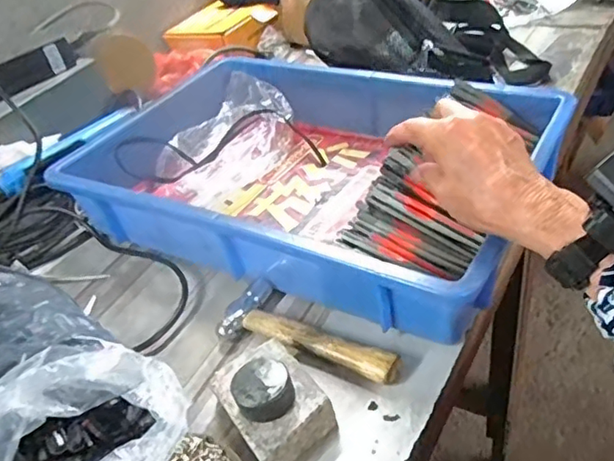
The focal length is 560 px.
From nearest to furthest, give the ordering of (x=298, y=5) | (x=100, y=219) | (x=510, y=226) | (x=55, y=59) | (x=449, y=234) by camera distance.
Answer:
(x=510, y=226)
(x=449, y=234)
(x=100, y=219)
(x=55, y=59)
(x=298, y=5)

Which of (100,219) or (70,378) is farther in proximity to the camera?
(100,219)

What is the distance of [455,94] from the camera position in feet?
1.840

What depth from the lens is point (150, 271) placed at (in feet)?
1.788

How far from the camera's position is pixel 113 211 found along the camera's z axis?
54.7 centimetres

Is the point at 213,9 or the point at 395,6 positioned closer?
the point at 395,6

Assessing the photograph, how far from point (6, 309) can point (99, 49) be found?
1.266 ft

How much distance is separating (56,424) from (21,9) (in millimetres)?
546

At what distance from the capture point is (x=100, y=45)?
2.406 ft

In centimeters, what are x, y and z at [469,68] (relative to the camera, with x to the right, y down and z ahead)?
(20.8, -20.4, 72.2)

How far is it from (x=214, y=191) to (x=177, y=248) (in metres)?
0.092

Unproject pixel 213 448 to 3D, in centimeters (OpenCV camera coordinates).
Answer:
(-6.1, 14.2, 35.9)

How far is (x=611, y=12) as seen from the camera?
0.850 metres

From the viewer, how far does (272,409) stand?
35.0 centimetres

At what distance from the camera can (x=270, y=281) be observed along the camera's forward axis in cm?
48.0

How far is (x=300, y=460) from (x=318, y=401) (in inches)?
1.62

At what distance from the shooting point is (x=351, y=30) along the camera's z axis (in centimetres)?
76.7

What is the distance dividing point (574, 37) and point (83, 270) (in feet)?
2.370

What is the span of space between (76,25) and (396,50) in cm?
41.9

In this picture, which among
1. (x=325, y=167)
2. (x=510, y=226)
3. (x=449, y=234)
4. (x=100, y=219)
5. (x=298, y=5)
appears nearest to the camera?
(x=510, y=226)

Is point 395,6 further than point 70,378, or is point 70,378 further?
point 395,6

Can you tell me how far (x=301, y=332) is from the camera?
42.7 cm

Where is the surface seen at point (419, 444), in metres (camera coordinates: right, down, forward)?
(0.076, 0.144, 0.360)
